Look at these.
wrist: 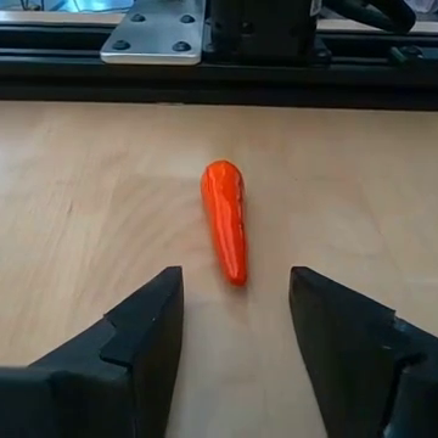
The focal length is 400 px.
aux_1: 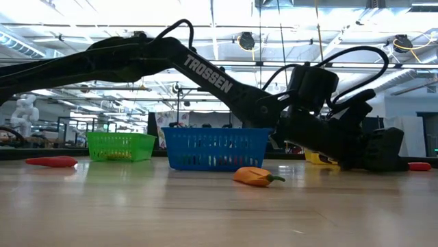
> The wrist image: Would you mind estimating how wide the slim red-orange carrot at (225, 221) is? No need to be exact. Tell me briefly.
1 centimeter, roughly.
